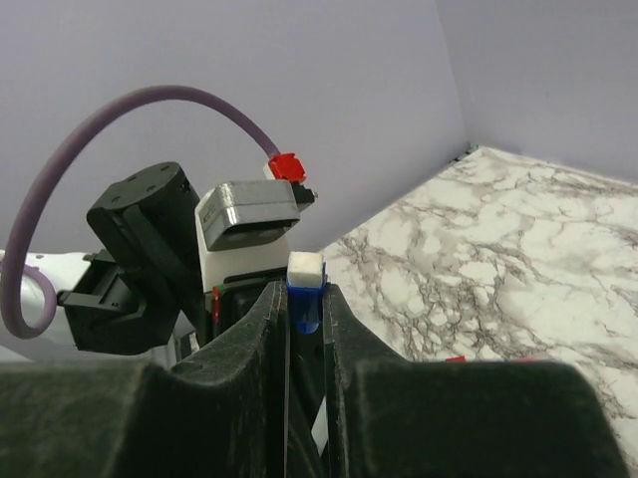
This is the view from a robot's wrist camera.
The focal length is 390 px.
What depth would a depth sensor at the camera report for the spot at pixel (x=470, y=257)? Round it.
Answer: 59 cm
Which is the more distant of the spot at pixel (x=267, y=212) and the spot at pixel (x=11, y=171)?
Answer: the spot at pixel (x=11, y=171)
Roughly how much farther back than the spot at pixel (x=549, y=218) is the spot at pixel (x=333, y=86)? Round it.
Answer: 11 cm
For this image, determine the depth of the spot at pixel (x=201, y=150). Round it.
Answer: 65 cm
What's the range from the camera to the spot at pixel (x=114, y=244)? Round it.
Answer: 26 cm
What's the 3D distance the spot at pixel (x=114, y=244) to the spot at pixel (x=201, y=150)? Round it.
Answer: 42 cm
